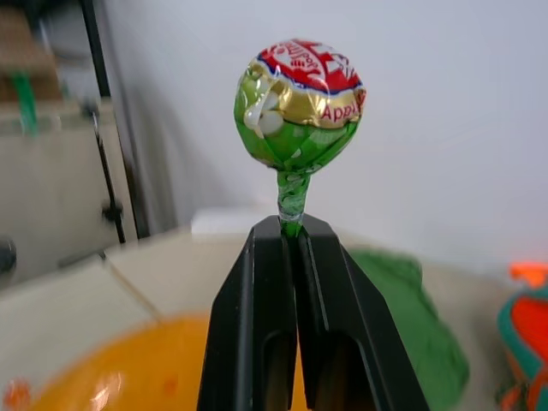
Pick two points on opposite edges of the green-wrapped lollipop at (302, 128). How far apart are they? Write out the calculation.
Real size ≈ 2.9 cm
Edges: (237, 85), (338, 153)
Size in pixels = √((338 − 237)² + (153 − 85)²) = 122 px
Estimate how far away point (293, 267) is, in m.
0.076
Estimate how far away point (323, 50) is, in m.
0.077
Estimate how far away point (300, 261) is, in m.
0.074
